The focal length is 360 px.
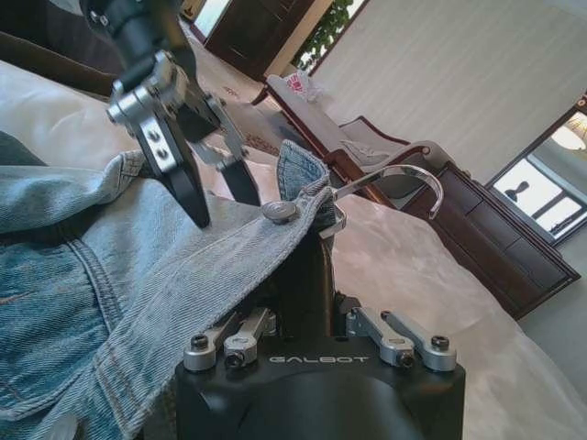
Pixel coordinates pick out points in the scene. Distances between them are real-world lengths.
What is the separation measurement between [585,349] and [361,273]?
9.701 ft

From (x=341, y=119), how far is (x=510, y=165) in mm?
1781

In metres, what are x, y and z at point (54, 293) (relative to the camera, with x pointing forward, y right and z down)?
(0.202, -0.133, 0.041)

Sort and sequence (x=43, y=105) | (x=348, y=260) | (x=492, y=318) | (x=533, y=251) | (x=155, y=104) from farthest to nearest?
(x=533, y=251)
(x=492, y=318)
(x=348, y=260)
(x=43, y=105)
(x=155, y=104)

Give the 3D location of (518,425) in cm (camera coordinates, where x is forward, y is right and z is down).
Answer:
(59.4, 38.4, 34.2)

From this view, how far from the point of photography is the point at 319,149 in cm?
318.5

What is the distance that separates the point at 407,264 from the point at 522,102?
113.68 inches

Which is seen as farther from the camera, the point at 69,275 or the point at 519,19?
the point at 519,19

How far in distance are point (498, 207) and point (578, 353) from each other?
4.057ft

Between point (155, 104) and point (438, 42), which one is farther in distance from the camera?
point (438, 42)

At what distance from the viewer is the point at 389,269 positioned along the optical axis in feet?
2.489

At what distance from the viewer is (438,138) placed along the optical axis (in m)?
3.357

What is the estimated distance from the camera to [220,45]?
4367mm

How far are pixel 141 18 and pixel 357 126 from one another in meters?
3.715

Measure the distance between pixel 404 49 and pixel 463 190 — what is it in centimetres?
179.9

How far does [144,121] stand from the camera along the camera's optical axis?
0.193m

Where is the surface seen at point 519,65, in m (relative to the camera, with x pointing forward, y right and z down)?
(3.016, 1.955, -1.325)

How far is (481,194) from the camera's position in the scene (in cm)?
265.8

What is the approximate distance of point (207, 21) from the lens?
427.1 centimetres

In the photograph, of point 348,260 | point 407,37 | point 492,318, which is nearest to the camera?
point 348,260

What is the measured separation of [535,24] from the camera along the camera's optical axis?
9.760 feet

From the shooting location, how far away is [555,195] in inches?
108.52

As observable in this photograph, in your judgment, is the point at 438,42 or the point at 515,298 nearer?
the point at 515,298
